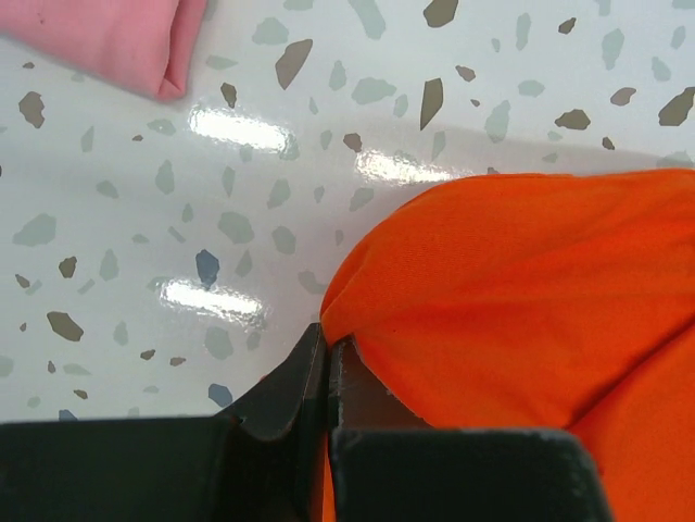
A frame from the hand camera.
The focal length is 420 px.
Distance of the spot at 281,500 relative to the spot at 68,23 in cm? Just the number. 21.4
Distance of the spot at 252,29 relative to the spot at 545,297 in cm? Just the number. 20.0
Distance of the spot at 83,220 relative to the spot at 173,400 in cm? Just the number. 11.0
Looking at this photo, is the spot at 281,500 farther from the camera than the spot at 68,23? Answer yes or no. no
